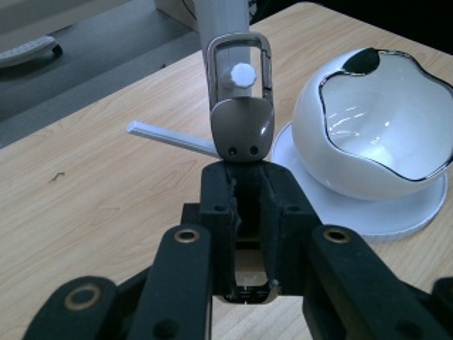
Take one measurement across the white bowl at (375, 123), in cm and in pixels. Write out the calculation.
True size ≈ 12.1 cm
Edges: (377, 50), (377, 199)
Apparent size = 199 - 50 = 149 px
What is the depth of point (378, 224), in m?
0.270
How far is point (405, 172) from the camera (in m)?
0.279
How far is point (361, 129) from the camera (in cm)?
31.4
